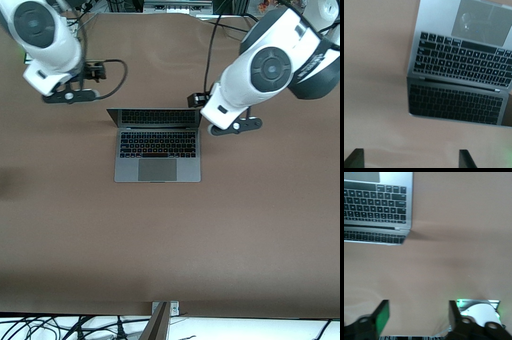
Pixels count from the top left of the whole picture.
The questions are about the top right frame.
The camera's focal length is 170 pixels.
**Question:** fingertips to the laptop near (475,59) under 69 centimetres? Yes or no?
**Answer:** Yes.

